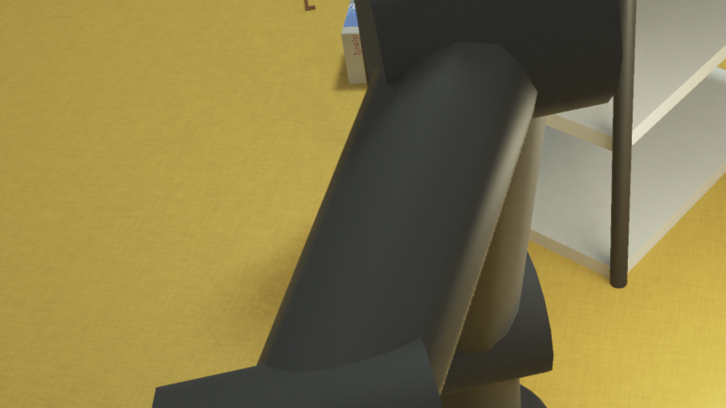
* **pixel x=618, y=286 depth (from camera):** 1041 mm
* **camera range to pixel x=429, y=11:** 473 mm
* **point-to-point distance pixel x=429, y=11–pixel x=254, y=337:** 628 mm
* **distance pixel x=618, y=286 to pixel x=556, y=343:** 88 mm
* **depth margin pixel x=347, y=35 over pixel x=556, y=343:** 300 mm
